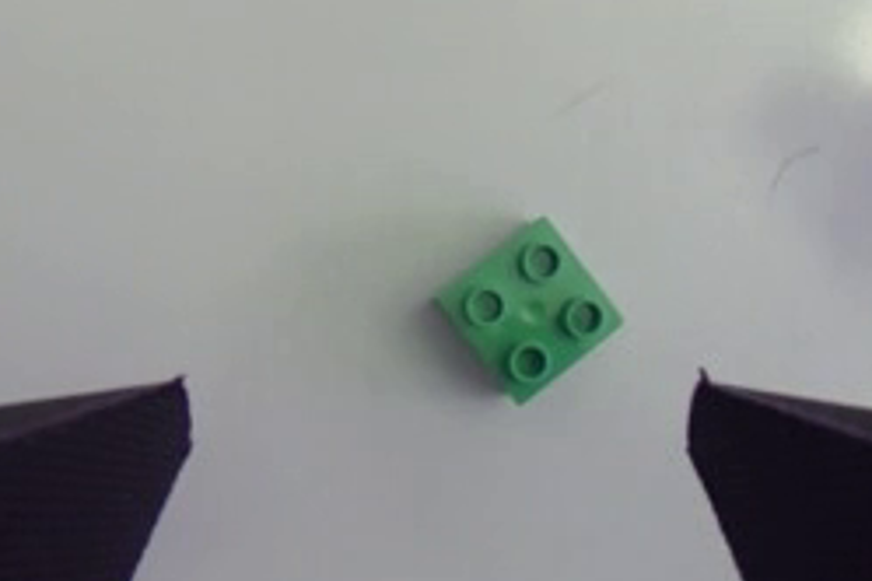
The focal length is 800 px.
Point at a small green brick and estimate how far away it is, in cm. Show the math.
Position in the image: (527, 309)
Endpoints: (476, 351), (584, 267)
Apparent size = sqrt((584 - 476)^2 + (351 - 267)^2) = 137 px
Actual size ≈ 3.1 cm
Depth = focal length * actual size / apparent size = 800 * 3.1 / 137 = 18.1 cm
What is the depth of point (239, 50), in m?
0.20
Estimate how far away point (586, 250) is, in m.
0.20
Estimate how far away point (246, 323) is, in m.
0.19
